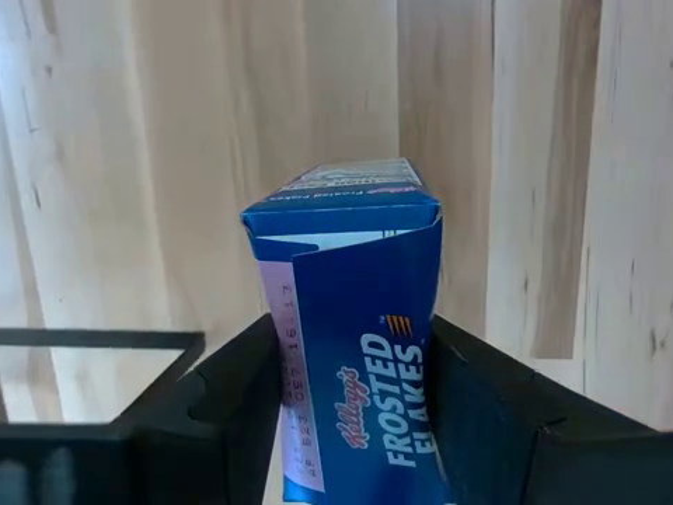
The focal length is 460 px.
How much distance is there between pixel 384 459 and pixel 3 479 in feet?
0.246

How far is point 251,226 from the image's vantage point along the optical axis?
0.087m

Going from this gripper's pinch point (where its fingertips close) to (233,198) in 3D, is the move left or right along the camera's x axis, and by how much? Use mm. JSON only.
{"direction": "left", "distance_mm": 61}

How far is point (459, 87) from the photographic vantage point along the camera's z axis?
0.219 metres

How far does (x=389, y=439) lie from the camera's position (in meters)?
0.093

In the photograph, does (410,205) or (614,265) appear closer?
(410,205)

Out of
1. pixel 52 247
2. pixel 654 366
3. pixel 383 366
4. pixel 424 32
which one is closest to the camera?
pixel 383 366

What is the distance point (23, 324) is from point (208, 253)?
0.141m

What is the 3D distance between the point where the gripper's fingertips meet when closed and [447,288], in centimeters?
14.2

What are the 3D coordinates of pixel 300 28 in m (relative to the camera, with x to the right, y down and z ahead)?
(-0.018, -0.109, 0.221)

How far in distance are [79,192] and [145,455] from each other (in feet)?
0.859

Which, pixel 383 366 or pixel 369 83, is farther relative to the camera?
pixel 369 83

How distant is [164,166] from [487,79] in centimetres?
17.1

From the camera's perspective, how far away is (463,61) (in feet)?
0.708

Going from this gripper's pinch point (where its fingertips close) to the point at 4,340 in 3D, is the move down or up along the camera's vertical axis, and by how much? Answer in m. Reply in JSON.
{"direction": "down", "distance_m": 0.038}

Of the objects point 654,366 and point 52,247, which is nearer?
point 654,366

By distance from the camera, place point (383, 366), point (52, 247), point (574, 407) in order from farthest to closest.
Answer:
point (52, 247)
point (383, 366)
point (574, 407)

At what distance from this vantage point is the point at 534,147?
22.1 cm

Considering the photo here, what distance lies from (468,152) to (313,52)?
90mm

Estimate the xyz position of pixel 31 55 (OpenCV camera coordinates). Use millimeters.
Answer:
(-168, -109, 241)

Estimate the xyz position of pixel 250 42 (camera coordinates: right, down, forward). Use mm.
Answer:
(-43, -105, 225)

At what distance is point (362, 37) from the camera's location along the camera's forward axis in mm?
219

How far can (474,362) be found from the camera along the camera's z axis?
7.9 cm

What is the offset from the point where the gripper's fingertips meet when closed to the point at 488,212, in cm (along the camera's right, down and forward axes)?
(7.1, -4.0, 12.0)

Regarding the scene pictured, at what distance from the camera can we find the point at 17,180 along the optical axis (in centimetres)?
25.9

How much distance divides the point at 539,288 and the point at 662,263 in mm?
57

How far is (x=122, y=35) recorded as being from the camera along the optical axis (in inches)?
9.15
